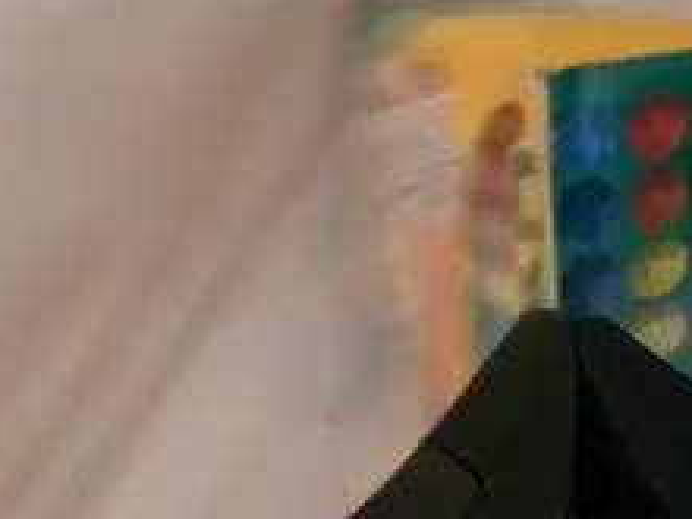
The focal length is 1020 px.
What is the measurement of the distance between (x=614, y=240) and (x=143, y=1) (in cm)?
12.4

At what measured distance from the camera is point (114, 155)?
0.22 metres

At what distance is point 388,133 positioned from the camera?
20.5cm

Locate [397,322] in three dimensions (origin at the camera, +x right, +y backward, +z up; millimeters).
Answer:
(12, -220, -13)

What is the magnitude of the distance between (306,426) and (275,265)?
0.116 feet

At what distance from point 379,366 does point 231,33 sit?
0.08 meters

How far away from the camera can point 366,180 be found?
216mm

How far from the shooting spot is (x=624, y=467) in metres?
0.07

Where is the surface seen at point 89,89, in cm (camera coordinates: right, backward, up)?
(-5.2, -21.5, 3.5)

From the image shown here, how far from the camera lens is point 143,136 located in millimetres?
216

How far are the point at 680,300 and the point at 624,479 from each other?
6.1 centimetres

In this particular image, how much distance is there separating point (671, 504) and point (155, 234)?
0.17 metres

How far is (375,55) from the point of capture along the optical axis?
0.687 ft

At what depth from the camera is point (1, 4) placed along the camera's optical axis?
0.700 feet

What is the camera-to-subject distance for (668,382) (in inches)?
3.34

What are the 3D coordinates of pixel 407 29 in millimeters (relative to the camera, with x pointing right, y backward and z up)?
(12, -197, 45)

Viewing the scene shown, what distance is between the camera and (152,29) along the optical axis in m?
0.21

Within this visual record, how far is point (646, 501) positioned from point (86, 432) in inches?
6.88
